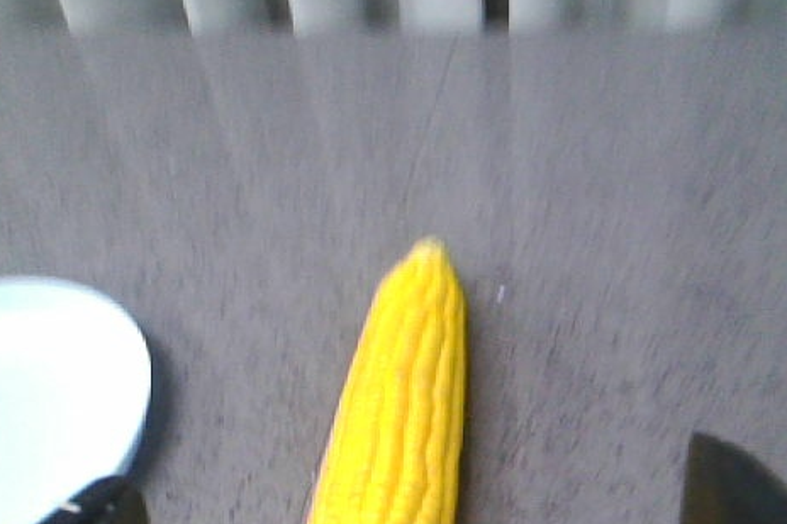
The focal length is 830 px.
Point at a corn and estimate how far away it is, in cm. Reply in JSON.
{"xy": [380, 523], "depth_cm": 27.2}
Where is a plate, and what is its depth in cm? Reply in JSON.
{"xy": [7, 384], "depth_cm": 39.7}
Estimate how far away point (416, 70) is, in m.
0.59
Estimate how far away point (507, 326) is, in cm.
39.4
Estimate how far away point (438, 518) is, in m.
0.28
